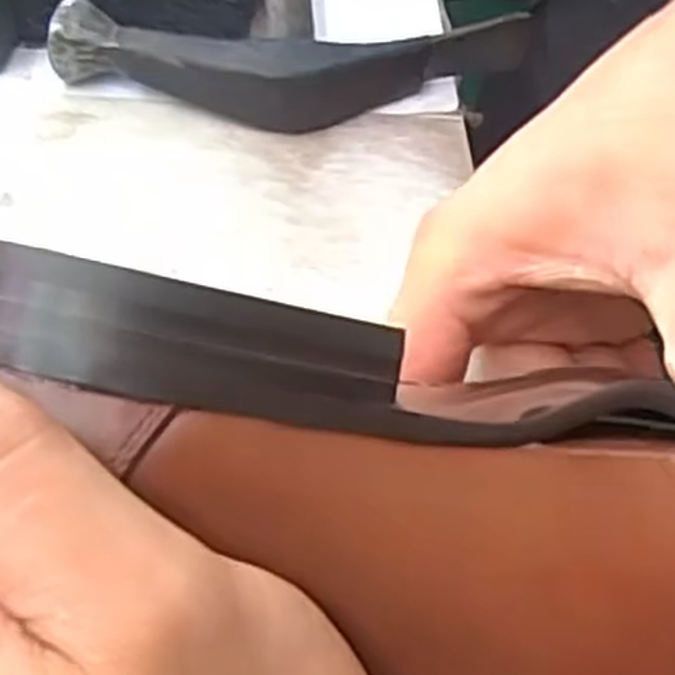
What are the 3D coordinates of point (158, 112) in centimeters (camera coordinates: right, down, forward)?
(-6.4, -8.1, 34.4)

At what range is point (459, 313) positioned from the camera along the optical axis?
0.237 meters

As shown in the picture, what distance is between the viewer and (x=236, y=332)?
0.513 feet

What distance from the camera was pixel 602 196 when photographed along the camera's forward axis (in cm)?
22.1

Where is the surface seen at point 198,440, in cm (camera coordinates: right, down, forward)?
(-2.2, 1.6, 15.5)

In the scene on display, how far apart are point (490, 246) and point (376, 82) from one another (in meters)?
0.130

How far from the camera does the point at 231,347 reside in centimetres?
15.6

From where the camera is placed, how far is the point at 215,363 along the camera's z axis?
0.155 metres

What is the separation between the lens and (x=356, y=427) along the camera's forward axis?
0.534 ft

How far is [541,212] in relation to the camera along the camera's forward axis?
227mm

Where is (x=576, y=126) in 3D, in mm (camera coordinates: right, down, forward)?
(57, -50, 232)

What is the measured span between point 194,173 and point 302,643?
213 millimetres

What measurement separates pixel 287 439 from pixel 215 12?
9.45 inches

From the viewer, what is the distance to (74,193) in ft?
1.036

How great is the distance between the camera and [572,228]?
0.224 metres

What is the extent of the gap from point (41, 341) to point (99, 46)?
21.0cm

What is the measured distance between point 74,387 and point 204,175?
0.182 meters

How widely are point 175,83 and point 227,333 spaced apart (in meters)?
0.202
